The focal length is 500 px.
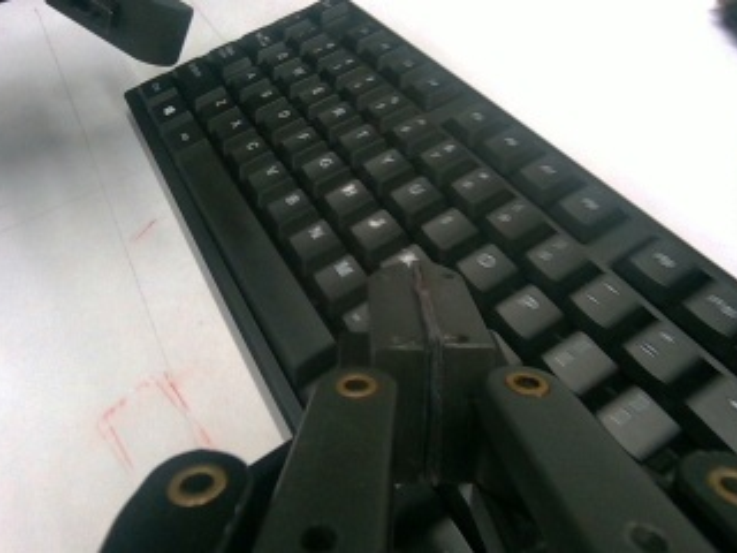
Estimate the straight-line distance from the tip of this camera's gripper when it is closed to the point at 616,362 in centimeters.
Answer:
6.3

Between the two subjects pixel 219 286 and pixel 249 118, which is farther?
pixel 249 118

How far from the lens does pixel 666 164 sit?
196mm

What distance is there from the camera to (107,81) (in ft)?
0.922

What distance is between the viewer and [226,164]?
205mm

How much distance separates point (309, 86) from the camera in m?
0.221

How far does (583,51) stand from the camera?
0.799 feet

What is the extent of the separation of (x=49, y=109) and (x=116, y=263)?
13.5 centimetres

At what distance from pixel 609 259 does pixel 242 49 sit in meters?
0.200

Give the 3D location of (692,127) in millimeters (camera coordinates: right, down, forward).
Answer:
(133, -61, 206)

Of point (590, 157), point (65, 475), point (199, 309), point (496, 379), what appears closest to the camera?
point (496, 379)

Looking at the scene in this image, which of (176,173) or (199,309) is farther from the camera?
(176,173)

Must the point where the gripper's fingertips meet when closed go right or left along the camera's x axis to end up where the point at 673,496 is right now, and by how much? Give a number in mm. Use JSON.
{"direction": "right", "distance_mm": 27}

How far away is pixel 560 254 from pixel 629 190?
6.5cm

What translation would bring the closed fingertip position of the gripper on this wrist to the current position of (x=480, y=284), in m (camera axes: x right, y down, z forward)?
(0.025, -0.004, 0.035)

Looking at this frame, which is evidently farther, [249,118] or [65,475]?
[249,118]

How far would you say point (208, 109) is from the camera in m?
0.222

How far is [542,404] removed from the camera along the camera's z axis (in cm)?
6.6

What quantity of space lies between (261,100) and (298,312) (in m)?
0.112

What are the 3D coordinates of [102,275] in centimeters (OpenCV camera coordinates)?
(-10.5, 0.0, 19.7)

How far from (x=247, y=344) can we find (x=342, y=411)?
98 millimetres

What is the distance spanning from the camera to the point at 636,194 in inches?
7.43

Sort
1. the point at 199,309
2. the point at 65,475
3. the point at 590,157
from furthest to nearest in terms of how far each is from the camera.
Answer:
the point at 590,157 → the point at 199,309 → the point at 65,475

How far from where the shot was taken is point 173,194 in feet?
0.659

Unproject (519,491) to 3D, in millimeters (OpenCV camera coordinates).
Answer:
(17, 25, 58)

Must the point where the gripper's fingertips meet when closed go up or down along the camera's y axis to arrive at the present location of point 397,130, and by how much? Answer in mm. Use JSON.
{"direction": "up", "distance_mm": 63}
